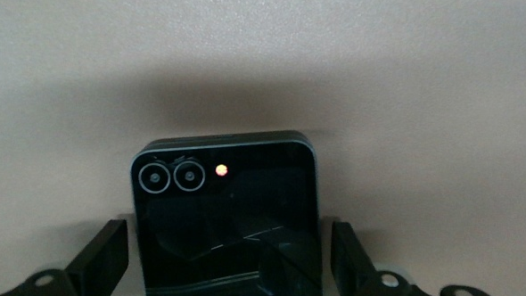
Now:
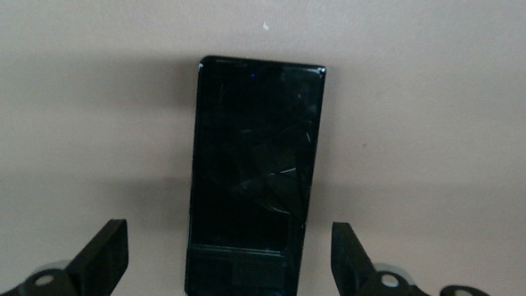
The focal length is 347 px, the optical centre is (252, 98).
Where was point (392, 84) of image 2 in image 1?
out of view
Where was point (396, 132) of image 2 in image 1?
[23, 193]
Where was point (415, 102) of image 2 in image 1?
[33, 148]
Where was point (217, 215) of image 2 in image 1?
out of view
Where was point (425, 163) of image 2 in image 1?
[79, 229]
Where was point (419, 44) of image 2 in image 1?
[5, 66]
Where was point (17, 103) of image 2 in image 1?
out of view
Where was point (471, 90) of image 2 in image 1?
[102, 115]
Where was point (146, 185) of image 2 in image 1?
out of view
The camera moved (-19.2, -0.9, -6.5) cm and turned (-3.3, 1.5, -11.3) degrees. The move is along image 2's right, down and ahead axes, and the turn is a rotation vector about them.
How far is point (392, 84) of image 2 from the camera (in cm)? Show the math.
In image 1: out of view, so can't triangulate
Estimated depth ≈ 20.2 cm
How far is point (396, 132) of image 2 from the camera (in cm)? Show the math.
In image 1: (23, 193)
Lens distortion: small
Without the rotation = (23, 193) rotated by (3.3, -1.5, 11.3) degrees = (0, 126)
Shift in x = 0 − 396 = -396 px
Pixels from centre = 0 − 252 = -252 px
Depth = (focal length × move right − pixels from centre × move ahead) / shift = (347 × (-19.2) − (-252) × (-6.5)) / (-396) = (-6662.4 − 1638) / (-396) = -8300.4 / (-396) = 21.0 cm
